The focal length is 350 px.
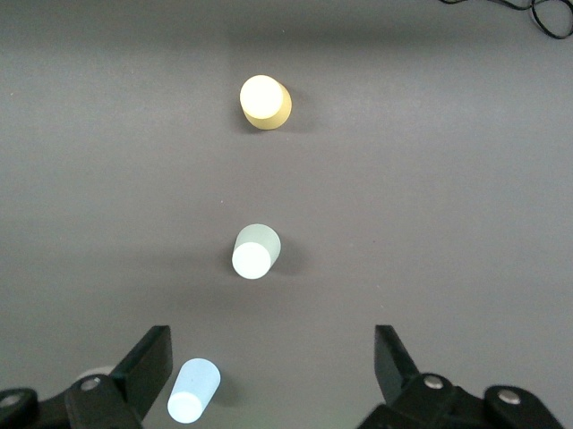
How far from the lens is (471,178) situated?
553mm

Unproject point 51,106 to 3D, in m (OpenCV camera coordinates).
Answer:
(-0.384, -0.177, 0.555)

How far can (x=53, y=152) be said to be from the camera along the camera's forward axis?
1.865 feet

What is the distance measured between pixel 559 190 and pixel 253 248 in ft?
1.625

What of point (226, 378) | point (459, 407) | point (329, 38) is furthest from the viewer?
point (226, 378)

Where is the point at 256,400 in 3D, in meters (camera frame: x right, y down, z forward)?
(-0.060, 0.345, 0.641)

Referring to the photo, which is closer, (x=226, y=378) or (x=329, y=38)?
(x=329, y=38)

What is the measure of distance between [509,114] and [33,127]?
2.500 feet

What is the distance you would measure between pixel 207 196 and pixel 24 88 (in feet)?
1.109

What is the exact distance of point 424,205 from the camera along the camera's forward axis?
0.563m

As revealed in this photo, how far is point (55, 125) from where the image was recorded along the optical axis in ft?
1.839

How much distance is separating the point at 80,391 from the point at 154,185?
508 mm

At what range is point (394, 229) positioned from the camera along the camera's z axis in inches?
22.52

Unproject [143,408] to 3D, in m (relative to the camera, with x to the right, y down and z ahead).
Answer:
(-0.052, 0.070, 0.124)

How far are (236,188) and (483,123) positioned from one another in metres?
0.403

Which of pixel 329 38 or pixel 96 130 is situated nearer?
pixel 329 38

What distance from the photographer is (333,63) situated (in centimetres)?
52.9

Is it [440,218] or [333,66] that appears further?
[440,218]

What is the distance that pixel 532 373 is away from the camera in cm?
61.1

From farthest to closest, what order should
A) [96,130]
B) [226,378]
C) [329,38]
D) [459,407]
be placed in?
[226,378]
[96,130]
[329,38]
[459,407]

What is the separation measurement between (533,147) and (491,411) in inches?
22.75

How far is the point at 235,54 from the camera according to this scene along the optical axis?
531 mm

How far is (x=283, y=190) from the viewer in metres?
0.567
